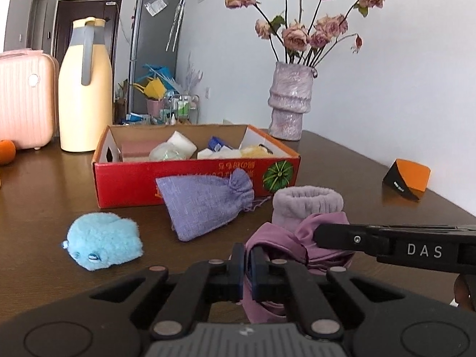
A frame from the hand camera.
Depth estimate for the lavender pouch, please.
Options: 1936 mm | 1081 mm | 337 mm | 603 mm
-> 337 mm
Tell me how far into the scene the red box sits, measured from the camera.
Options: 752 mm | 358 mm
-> 358 mm
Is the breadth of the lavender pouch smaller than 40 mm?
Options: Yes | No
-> No
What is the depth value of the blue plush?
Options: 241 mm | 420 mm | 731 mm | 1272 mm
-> 241 mm
